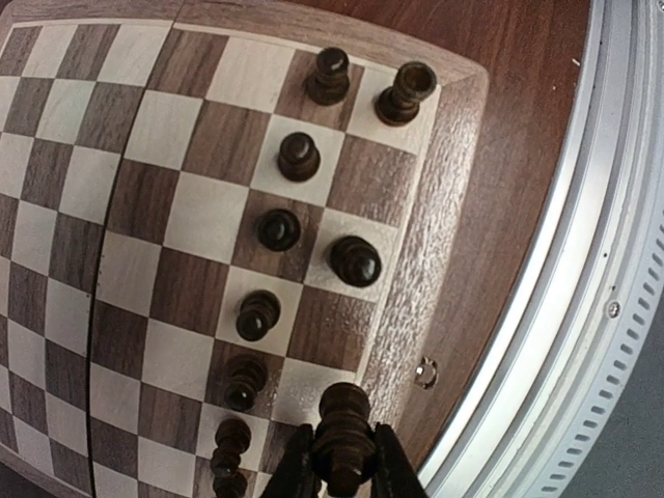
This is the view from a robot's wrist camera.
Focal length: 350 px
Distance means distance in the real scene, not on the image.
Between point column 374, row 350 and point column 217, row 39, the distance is 14.6 cm.
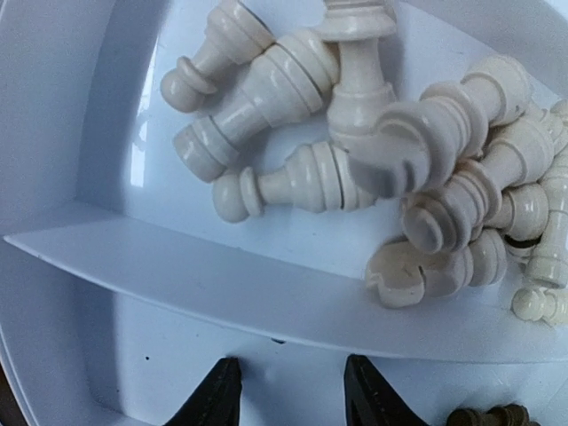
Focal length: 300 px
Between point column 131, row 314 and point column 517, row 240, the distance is 12.0 cm.
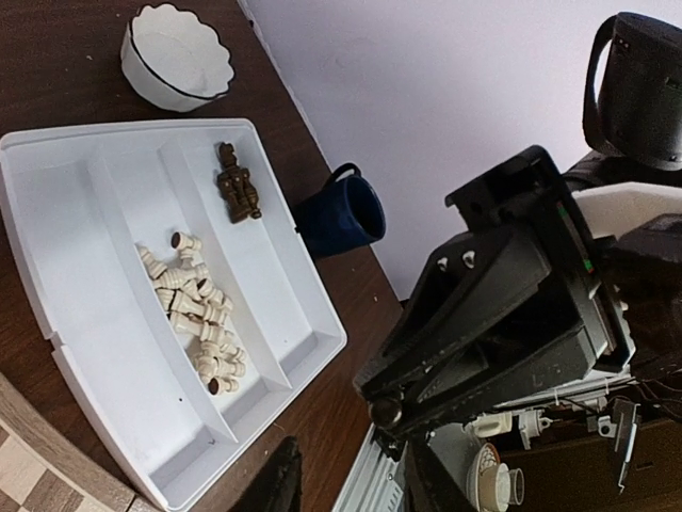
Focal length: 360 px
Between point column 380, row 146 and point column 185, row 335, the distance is 44.2 cm.
